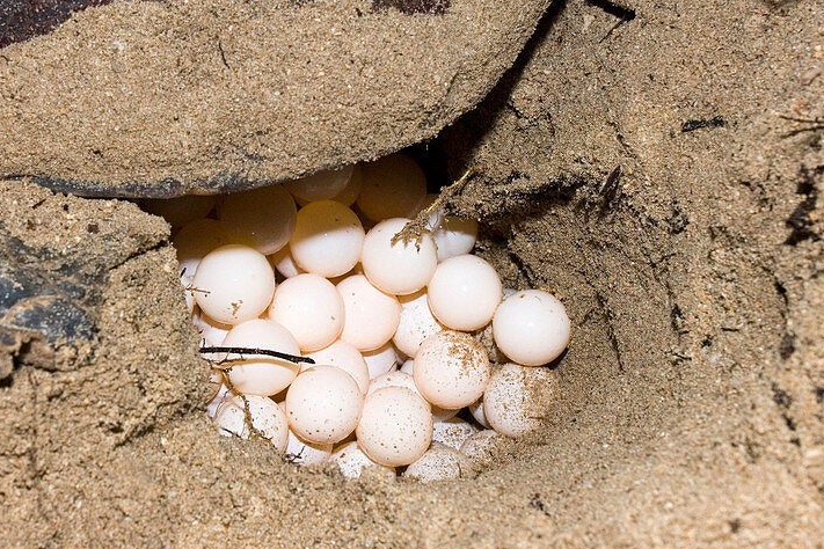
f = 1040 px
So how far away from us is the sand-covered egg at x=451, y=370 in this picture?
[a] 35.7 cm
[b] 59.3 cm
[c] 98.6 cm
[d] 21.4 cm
[b]
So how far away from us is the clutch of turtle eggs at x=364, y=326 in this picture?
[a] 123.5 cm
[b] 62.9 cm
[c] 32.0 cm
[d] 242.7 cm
[b]
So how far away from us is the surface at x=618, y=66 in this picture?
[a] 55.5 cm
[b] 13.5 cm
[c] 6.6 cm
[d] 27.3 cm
[a]
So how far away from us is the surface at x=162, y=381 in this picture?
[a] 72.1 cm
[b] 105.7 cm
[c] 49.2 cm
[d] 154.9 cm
[c]
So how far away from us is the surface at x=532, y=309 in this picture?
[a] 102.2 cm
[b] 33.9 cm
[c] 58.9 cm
[c]
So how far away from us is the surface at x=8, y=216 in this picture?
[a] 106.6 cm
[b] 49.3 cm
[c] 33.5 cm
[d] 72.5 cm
[b]
